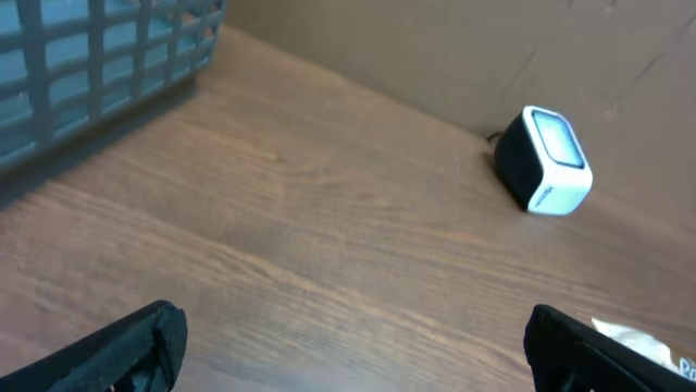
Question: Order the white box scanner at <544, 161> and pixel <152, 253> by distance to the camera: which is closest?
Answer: Pixel <152, 253> is the nearer one.

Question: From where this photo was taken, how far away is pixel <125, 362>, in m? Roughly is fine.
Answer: Approximately 0.07 meters.

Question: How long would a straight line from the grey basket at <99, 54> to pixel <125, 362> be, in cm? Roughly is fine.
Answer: 20 centimeters or so.

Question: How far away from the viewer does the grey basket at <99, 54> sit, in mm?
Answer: The depth is 202 millimeters.

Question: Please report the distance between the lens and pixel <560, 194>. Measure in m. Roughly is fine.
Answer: Roughly 0.43 meters from the viewpoint.

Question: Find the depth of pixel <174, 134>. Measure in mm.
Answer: Depth: 313 millimeters.

